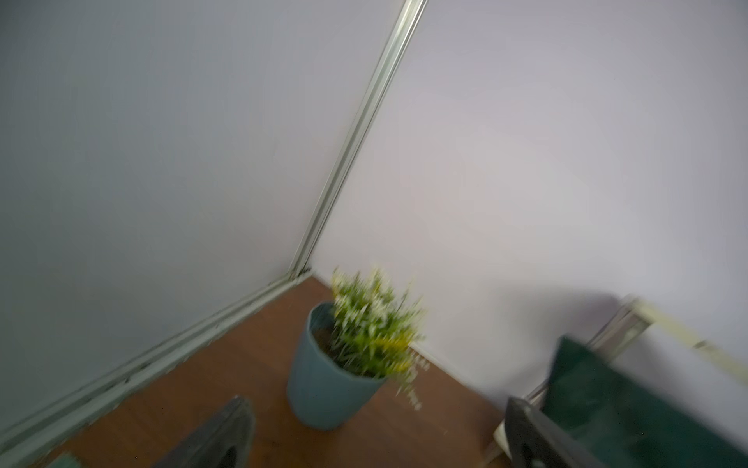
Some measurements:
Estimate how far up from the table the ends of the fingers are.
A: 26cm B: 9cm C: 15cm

A: 26cm

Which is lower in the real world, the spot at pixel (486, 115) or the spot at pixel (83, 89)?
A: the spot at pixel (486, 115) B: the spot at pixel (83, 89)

B: the spot at pixel (83, 89)

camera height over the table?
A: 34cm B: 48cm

A: 34cm

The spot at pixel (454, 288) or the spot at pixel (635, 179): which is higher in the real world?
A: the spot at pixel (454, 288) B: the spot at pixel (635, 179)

B: the spot at pixel (635, 179)

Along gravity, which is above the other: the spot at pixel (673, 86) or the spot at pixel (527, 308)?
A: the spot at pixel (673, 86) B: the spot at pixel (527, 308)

A: the spot at pixel (673, 86)

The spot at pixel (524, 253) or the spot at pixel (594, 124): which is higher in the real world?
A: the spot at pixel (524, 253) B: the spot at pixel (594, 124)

B: the spot at pixel (594, 124)

